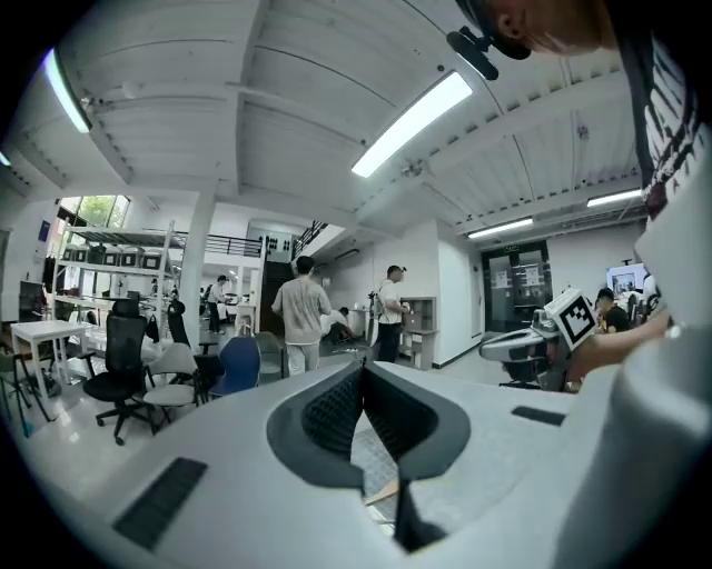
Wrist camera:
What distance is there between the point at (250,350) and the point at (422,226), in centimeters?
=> 344.6 centimeters
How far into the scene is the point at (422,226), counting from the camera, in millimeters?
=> 3182 millimeters
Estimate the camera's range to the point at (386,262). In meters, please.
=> 3.960 meters
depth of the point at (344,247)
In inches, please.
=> 188.4 inches
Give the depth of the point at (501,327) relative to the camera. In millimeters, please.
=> 3785 millimeters
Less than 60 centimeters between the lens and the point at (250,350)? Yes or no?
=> no
